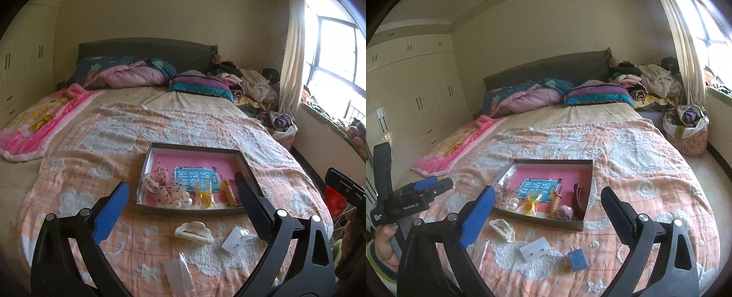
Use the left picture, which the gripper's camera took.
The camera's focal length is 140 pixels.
more distant of the dotted pink scrunchie located at [159, 185] / pixel [80, 138] ... pixel [80, 138]
farther of pixel [231, 86] and pixel [239, 203] ... pixel [231, 86]
less depth (pixel [181, 84] vs pixel [293, 199]) ... pixel [293, 199]
pixel [260, 186] to pixel [125, 255] depth separation ... 7.5 inches
distance between the dotted pink scrunchie located at [159, 185] and pixel [231, 86] ... 63.1 inches
distance from pixel [260, 186] to pixel [80, 138] ... 25.9 inches
